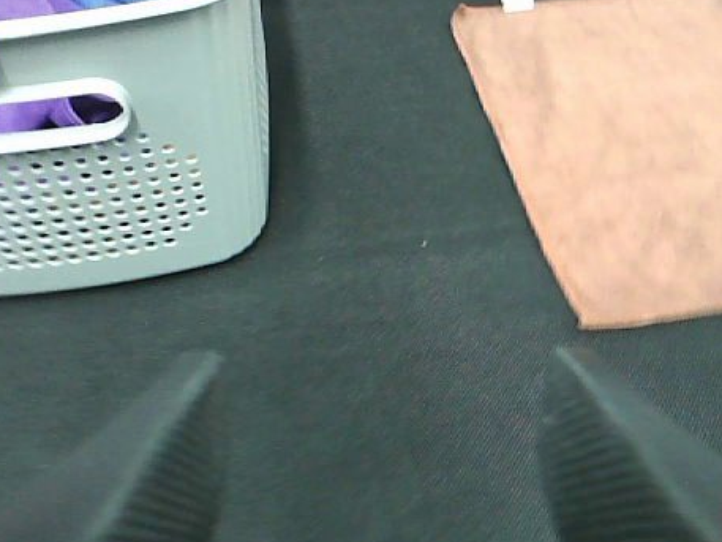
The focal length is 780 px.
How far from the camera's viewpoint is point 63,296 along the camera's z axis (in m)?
0.46

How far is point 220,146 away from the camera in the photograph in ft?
1.31

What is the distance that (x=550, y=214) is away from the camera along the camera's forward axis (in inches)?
20.03

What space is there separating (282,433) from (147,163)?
0.504 ft

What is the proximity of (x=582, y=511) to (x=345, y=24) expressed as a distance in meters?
0.58

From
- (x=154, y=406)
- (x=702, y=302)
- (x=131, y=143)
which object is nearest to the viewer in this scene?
(x=154, y=406)

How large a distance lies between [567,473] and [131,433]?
0.06 m

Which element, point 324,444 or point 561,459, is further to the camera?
point 324,444

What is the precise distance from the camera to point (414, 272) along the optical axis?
1.563 ft

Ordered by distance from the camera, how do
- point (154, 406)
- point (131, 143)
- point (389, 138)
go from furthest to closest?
point (389, 138) > point (131, 143) > point (154, 406)

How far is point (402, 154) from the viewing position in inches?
21.26

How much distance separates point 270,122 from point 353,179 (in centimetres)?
8.2

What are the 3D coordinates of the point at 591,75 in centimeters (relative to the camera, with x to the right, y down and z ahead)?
(18.1, -15.4, 59.9)

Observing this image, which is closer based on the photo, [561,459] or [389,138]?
[561,459]

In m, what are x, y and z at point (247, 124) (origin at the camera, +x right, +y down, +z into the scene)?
(-0.060, -0.077, 0.406)

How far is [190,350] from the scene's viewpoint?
1.442 ft

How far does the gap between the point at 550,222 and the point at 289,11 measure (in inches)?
11.73

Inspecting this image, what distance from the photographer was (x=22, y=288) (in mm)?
447

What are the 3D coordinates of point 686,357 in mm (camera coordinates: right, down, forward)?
(184, 49, 444)

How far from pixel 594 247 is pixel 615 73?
0.18 metres

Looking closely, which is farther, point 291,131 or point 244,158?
point 291,131

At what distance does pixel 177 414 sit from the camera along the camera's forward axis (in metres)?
0.10

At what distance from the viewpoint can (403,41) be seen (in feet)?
2.04
